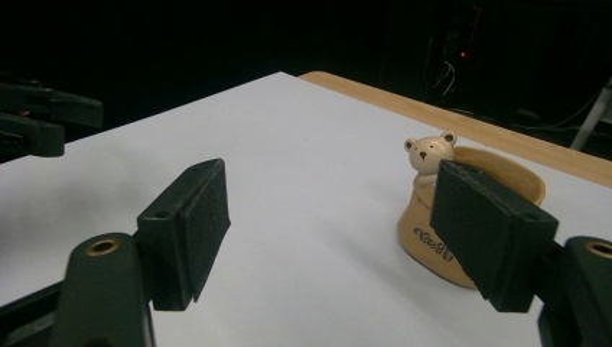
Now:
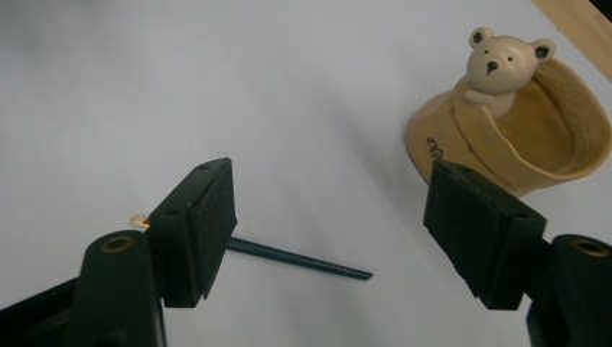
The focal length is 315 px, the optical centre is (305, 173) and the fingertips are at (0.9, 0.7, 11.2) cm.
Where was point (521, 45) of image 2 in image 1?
[435, 138]
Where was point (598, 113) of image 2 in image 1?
[523, 169]
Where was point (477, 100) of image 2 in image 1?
[428, 182]
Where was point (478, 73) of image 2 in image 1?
[417, 162]
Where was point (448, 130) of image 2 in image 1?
[423, 214]
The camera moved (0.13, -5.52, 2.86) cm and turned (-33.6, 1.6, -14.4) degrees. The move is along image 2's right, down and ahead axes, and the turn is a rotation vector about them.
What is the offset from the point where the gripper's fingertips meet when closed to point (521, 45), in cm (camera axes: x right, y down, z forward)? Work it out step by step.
In image 1: (435, 138)
Lens distortion: small
Without the rotation = (435, 138) rotated by (33.6, -1.6, 14.4) degrees = (488, -39)
Parallax in y = -39 - 45 = -84 px
Pixels from centre = -39 - 173 = -212 px
Depth = (focal length * move down - pixels from centre * move ahead) / parallax = (315 * (-5.52) - (-212) * 2.86) / (-84) = (-1738.8 - (-606.32)) / (-84) = -1132.48 / (-84) = 13.5 cm
Right of the camera = (x - centre x) * depth / focal length = (521 - 305) * 13.5 / 315 = 9.3 cm
Down from the camera = (y - centre y) * depth / focal length = (45 - 173) * 13.5 / 315 = -5.5 cm
Offset = (right, down, depth) - fingertips = (9.3, -5.5, 13.5) - (0.9, 0.7, 11.2) = (8.4, -6.2, 2.3) cm
Would closing now pinch that exact spot? no
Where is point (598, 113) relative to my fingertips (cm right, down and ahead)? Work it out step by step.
In image 1: (523, 169)
Lens distortion: small
Without the rotation = (523, 169) rotated by (33.6, -1.6, 14.4) degrees = (558, 31)
Parallax in y = 31 - 113 = -82 px
Pixels from centre = 31 - 173 = -142 px
Depth = (focal length * move down - pixels from centre * move ahead) / parallax = (315 * (-5.52) - (-142) * 2.86) / (-82) = (-1738.8 - (-406.12)) / (-82) = -1332.68 / (-82) = 16.3 cm
Right of the camera = (x - centre x) * depth / focal length = (598 - 305) * 16.3 / 315 = 15.2 cm
Down from the camera = (y - centre y) * depth / focal length = (113 - 173) * 16.3 / 315 = -3.1 cm
Offset = (right, down, depth) - fingertips = (15.2, -3.1, 16.3) - (0.9, 0.7, 11.2) = (14.3, -3.8, 5.1) cm
Would closing now pinch that exact spot? no
